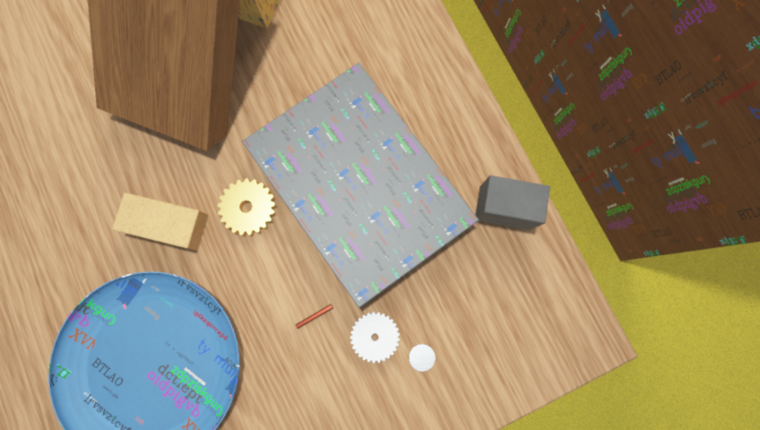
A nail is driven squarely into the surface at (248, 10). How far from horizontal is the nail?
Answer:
0°
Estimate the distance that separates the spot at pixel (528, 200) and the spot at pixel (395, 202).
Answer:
12.4 cm
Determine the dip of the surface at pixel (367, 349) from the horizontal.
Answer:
0°
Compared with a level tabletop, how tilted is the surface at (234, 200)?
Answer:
0°
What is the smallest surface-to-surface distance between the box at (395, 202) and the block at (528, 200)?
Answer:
0.5 cm
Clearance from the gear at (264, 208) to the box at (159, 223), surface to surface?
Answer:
1.3 cm
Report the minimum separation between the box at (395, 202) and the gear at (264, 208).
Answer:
0.6 cm
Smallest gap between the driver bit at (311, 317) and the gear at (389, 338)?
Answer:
2.6 cm
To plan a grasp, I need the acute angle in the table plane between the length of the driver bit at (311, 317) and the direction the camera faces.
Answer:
60°
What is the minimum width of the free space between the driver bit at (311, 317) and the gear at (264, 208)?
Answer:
9.9 cm
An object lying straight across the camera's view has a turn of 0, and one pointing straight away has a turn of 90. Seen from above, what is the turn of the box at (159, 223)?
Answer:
14°
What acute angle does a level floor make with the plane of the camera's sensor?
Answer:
9°
